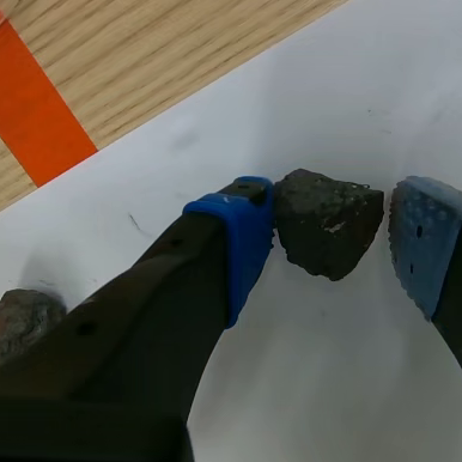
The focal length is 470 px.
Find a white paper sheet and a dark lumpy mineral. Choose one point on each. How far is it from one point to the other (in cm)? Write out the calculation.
White paper sheet: pixel (459, 74), depth ~ 10.9 cm
Dark lumpy mineral: pixel (328, 218), depth ~ 11.7 cm
Offset in the image plane ~ 4.5 cm
Depth offset = 11.7 - 10.9 = 0.8 cm
Total distance = sqrt(offset in the image plane**2 + depth offset**2) = sqrt(4.5**2 + 0.8**2) = 4.6 cm
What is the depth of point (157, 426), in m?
0.050
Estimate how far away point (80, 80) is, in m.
0.112
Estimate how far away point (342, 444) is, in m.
0.144
